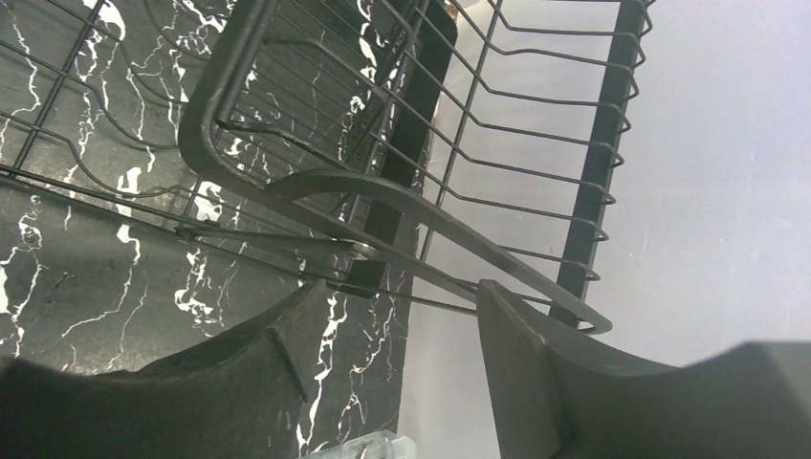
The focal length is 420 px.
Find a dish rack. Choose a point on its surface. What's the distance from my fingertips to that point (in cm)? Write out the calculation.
Where the fingertips would meet: pixel (384, 283), depth ≈ 14.9 cm
Dish rack: pixel (361, 131), depth ≈ 41.9 cm
Forward = object depth − fingertip depth = 41.9 − 14.9 = 27.0 cm
Right of the fingertips ≈ -3.7 cm
Down from the fingertips ≈ -12.1 cm
Straight-line distance = √(forward² + right² + down²) = √(27.0² + (-3.7)² + (-12.1)²) = 29.8 cm
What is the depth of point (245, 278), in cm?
34.4
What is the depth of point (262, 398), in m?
0.08
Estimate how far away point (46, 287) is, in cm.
25.7
